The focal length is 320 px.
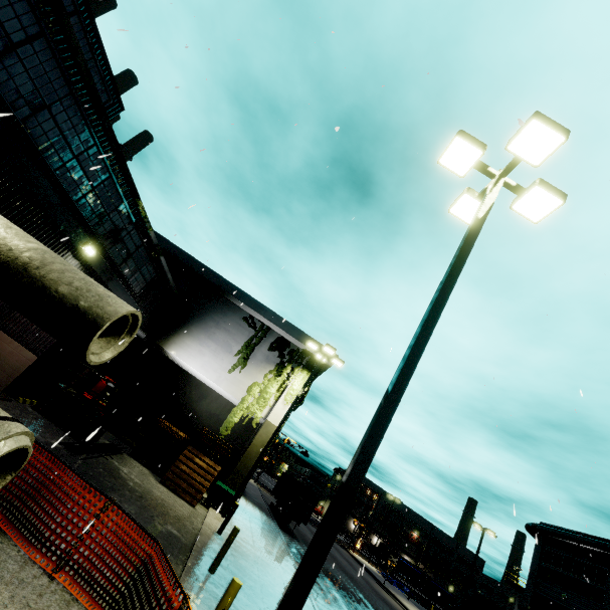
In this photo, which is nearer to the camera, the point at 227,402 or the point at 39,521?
the point at 39,521

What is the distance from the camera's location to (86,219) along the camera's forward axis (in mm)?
10423

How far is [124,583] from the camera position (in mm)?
4960

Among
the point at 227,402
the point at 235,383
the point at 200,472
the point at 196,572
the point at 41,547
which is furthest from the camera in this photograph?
the point at 227,402

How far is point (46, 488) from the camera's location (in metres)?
5.49

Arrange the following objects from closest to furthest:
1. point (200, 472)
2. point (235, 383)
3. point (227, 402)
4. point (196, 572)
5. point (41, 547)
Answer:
point (41, 547), point (196, 572), point (200, 472), point (235, 383), point (227, 402)

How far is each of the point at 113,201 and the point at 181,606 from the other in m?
11.2

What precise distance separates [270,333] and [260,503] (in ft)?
58.6

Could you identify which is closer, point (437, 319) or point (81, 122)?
point (437, 319)

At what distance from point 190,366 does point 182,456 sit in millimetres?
5864

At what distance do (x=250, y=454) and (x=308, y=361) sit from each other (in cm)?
640

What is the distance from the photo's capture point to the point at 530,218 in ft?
22.1

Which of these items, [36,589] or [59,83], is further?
[59,83]

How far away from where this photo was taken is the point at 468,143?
20.6 ft

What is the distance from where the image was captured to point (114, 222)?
37.9 ft

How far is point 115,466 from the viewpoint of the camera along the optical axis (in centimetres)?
1212

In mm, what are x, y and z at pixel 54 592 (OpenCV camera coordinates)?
(-3794, 4357, 4774)

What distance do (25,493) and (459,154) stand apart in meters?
10.2

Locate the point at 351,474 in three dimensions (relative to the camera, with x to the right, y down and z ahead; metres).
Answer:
(0.54, 2.02, 3.78)

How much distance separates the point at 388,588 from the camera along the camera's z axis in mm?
33620

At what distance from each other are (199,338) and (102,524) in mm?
15608

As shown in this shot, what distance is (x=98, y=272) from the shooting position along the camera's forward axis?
1214cm

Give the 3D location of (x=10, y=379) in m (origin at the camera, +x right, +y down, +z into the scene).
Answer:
(-10.58, 2.69, 11.45)
